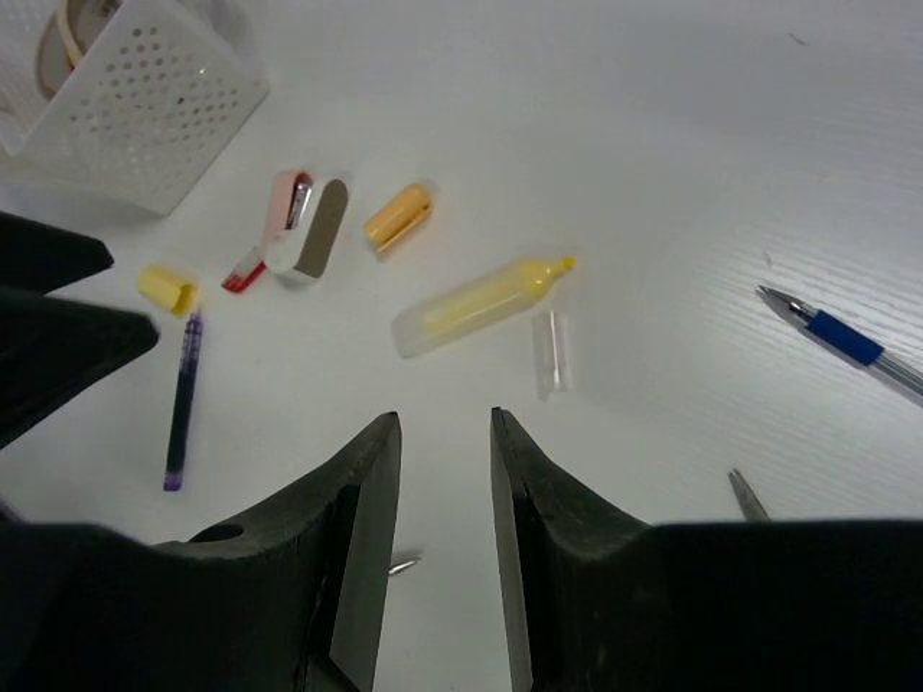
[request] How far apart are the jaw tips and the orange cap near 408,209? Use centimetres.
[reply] 18.9 centimetres
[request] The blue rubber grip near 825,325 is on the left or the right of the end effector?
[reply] right
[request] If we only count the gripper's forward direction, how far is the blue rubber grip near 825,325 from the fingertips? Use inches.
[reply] 3.3 inches
